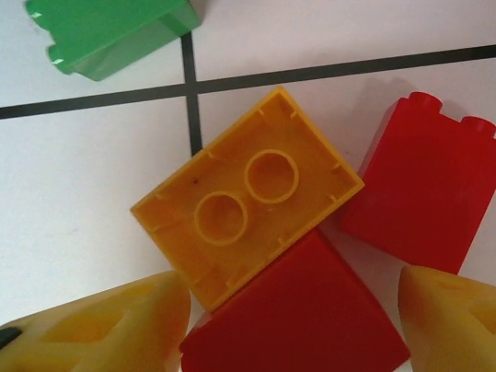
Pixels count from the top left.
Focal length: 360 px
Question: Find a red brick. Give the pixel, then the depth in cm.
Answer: (294,298), 8 centimeters

